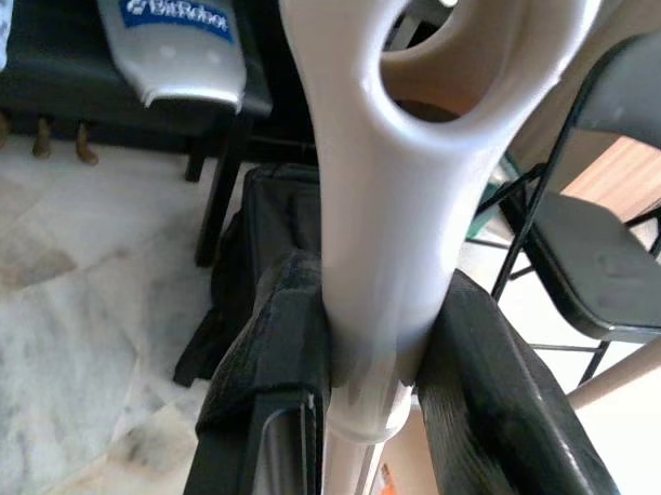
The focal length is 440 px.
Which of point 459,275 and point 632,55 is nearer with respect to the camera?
point 459,275

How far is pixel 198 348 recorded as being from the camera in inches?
31.05

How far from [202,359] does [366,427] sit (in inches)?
29.23

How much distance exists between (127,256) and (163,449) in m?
0.374

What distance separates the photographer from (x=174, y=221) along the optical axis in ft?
3.179

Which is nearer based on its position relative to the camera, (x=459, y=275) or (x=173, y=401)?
(x=459, y=275)

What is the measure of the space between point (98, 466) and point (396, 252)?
2.574 feet

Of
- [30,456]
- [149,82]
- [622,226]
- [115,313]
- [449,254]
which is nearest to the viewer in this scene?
[449,254]

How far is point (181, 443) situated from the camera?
28.75 inches

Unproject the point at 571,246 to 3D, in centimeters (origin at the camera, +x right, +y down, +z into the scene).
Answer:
(46.1, -0.1, 82.9)

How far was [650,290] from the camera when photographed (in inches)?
33.45

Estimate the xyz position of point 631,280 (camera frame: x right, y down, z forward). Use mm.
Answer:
(584, 64, 841)

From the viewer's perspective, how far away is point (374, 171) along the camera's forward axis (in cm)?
5.7

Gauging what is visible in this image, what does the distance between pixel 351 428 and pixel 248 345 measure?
0.047 m

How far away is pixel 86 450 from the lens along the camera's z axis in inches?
26.65

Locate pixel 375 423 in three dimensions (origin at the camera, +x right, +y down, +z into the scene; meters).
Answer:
(0.010, 0.039, 0.097)

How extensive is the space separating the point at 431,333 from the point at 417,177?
0.033 meters

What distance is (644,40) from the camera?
0.715 meters

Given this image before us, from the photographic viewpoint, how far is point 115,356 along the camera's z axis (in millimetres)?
769

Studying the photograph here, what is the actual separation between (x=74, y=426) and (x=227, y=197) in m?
0.440

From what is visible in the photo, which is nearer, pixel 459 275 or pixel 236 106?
pixel 459 275

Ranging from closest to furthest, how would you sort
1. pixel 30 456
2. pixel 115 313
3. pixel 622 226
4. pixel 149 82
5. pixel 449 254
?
pixel 449 254 → pixel 149 82 → pixel 30 456 → pixel 115 313 → pixel 622 226

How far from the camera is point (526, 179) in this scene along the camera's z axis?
2.782ft
